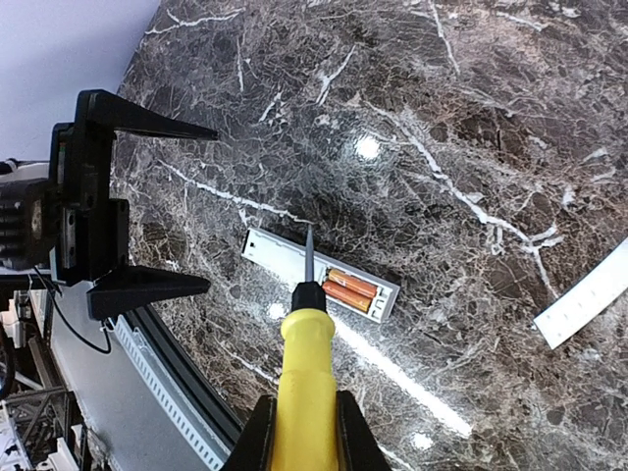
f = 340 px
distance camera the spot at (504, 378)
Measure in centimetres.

21.3 cm

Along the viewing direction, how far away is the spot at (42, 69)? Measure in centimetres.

44.1 cm

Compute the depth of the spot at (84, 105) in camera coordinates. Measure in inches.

6.1 in

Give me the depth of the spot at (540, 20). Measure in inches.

7.7 in

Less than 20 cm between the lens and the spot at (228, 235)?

no

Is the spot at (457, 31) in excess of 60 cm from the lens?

no

